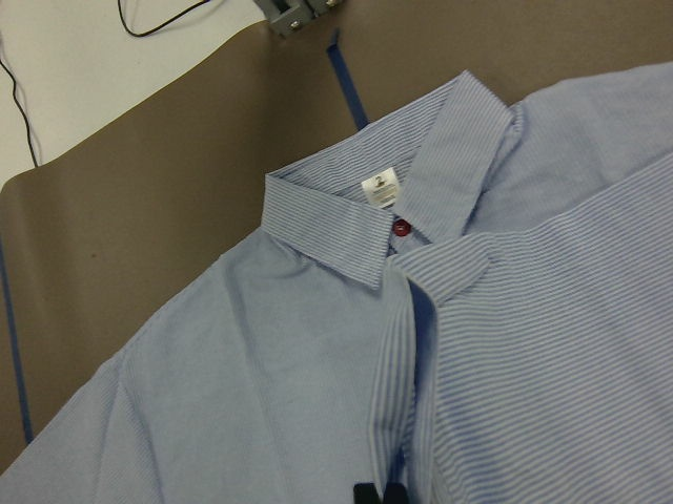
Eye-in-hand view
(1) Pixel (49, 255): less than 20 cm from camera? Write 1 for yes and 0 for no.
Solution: 0
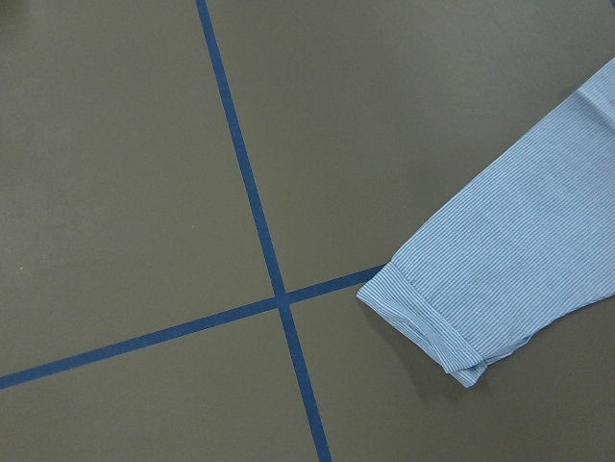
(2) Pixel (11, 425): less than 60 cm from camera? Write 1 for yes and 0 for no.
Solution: 1
